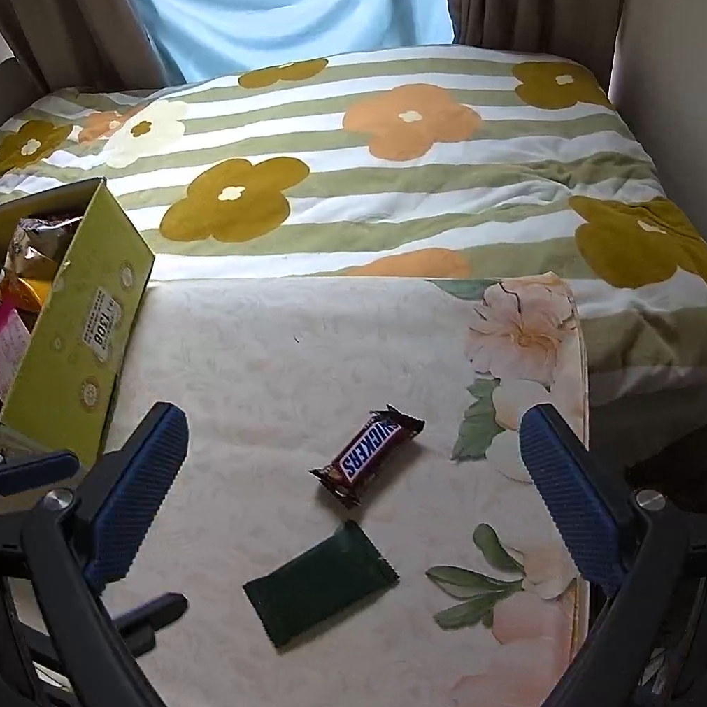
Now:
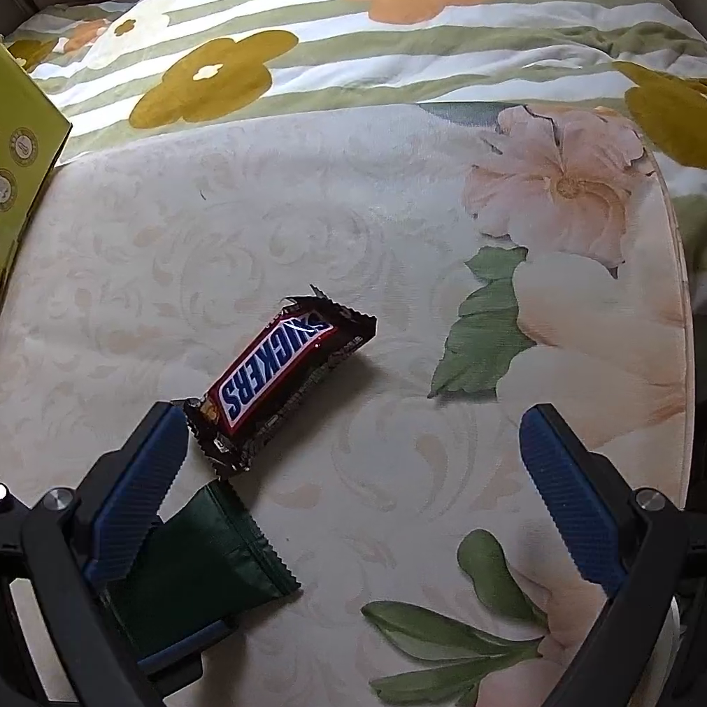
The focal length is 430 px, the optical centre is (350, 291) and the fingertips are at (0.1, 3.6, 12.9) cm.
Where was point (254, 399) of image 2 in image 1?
[363, 466]
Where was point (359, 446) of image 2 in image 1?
[417, 487]
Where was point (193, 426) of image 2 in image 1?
[324, 483]
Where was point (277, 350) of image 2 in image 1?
[373, 440]
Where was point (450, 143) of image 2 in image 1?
[456, 312]
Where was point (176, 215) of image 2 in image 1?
[277, 351]
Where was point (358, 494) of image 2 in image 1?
[418, 511]
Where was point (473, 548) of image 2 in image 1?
[481, 533]
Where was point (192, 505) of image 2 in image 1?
[337, 531]
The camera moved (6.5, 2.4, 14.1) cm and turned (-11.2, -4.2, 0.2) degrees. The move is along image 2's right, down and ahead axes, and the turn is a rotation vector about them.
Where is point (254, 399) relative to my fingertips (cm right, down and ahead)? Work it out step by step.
Match in image 1: (363, 466)
Lens distortion: small
Corrected for the turn = (363, 466) rotated by (11.2, 4.2, -0.2) degrees = (394, 375)
Parallax in x = 394 - 254 = 140 px
Pixels from centre = 394 - 350 = 44 px
Depth = (focal length × move right - pixels from centre × move ahead) / parallax = (430 × 6.5 - 44 × 14.1) / 140 = (2795 - 620.4) / 140 = 2174.6 / 140 = 15.5 cm
Right of the camera ≈ -3.6 cm
Down from the camera ≈ 4.1 cm
Offset = (right, down, depth) - fingertips = (-3.6, 4.1, 15.5) - (0.1, 3.6, 12.9) = (-3.7, 0.5, 2.6) cm
Is that point where the fingertips would close? no
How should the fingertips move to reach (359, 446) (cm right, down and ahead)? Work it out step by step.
Match in image 1: (417, 487)
Lens distortion: too large to triangulate
Estimated depth ≈ 15.0 cm
Right of the camera ≈ 0.4 cm
Down from the camera ≈ 5.7 cm
Offset = (right, down, depth) - fingertips = (0.4, 5.7, 15.0) - (0.1, 3.6, 12.9) = (0.3, 2.1, 2.1) cm
Is that point where the fingertips would close? no
